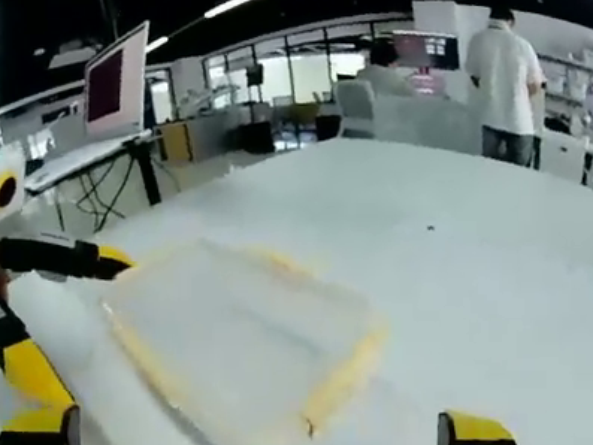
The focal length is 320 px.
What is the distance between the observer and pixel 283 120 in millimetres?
4744

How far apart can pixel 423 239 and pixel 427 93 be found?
126.92 inches

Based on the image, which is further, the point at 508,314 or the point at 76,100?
the point at 76,100

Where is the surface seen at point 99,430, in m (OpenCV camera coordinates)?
(-0.136, 0.143, 0.154)

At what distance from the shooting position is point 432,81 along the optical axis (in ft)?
9.556

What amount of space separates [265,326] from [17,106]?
5726mm

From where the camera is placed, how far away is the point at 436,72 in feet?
9.359

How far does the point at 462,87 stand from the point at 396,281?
3.347 m

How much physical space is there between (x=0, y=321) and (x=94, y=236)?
0.433 meters

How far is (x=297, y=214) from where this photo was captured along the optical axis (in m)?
0.479

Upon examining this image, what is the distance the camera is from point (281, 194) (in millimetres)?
572

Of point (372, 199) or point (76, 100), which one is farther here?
point (76, 100)

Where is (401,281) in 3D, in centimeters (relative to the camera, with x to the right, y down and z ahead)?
(10.6, 5.5, 30.2)

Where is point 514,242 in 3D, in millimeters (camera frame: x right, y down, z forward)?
(297, 13, 356)

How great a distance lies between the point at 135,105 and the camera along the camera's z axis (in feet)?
1.815

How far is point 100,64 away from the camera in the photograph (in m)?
0.629

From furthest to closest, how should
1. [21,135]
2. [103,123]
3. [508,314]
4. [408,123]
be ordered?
[21,135], [408,123], [103,123], [508,314]

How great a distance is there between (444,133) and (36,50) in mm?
5623

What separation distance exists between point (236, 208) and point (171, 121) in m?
4.783

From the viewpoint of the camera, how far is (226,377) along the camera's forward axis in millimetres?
206

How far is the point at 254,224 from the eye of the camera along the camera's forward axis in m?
0.455

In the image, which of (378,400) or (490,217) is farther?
(490,217)

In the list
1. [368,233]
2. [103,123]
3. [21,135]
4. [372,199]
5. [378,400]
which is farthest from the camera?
[21,135]
